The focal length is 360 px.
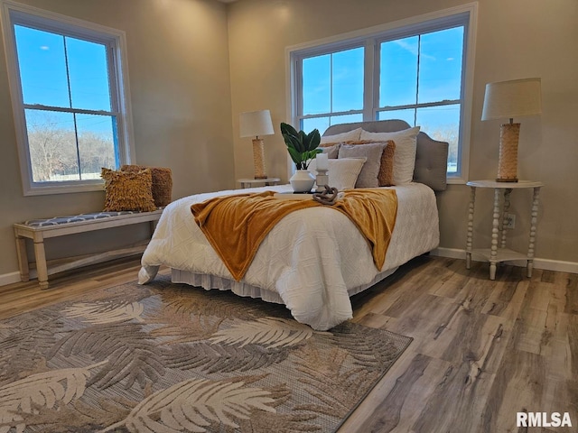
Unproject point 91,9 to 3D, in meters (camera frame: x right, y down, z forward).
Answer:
(-1.86, -1.95, 3.42)

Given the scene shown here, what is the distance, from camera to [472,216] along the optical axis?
3051 millimetres

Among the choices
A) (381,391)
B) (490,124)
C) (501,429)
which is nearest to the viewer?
(501,429)

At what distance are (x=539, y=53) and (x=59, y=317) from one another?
13.0 feet

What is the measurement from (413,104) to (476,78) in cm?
61

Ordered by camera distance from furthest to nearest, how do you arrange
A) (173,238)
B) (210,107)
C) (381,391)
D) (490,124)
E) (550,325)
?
(210,107) > (490,124) > (173,238) > (550,325) > (381,391)

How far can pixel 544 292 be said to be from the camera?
250 centimetres

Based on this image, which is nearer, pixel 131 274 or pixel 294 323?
pixel 294 323

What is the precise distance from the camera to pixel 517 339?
1.85 metres

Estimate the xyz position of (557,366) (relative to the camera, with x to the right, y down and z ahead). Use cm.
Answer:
(118, 66, 160)

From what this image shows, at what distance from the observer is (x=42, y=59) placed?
3.19m

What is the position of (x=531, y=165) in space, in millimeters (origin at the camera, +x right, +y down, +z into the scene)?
(2014, -424, 3018)

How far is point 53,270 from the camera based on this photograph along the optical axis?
9.51 ft

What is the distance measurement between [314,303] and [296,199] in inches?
27.5

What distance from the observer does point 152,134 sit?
4020 millimetres

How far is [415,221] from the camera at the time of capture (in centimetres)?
293

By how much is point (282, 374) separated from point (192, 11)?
432 centimetres

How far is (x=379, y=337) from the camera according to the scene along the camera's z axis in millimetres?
1897

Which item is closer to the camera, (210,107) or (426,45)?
(426,45)

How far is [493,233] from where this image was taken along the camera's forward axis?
108 inches

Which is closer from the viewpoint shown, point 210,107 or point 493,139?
point 493,139

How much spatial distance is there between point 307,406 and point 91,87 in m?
3.56

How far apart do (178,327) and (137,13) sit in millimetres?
3388
